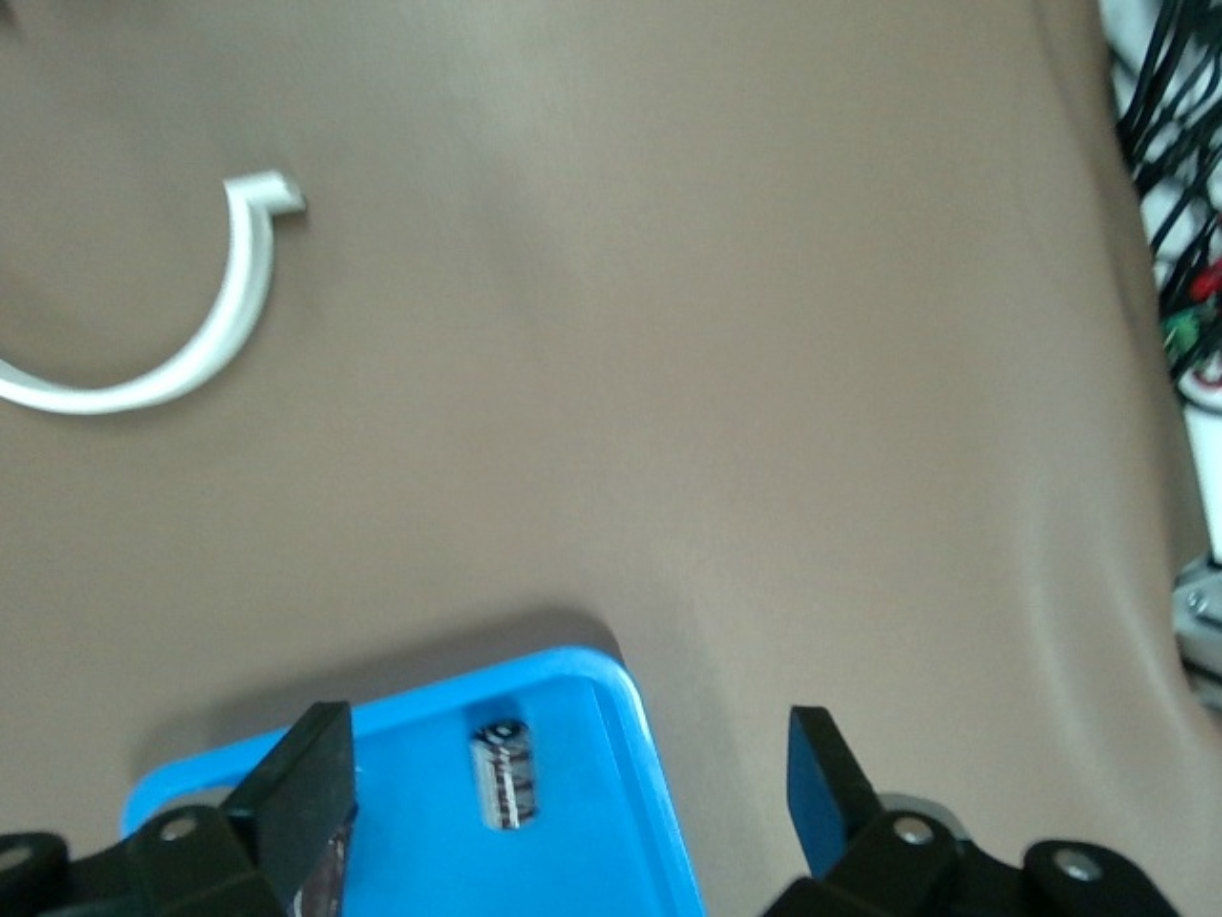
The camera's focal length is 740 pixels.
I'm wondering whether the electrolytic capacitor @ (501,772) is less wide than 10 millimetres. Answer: No
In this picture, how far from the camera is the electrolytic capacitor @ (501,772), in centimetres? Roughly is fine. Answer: 37 centimetres
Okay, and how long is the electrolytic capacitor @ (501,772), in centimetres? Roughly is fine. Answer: 5 centimetres
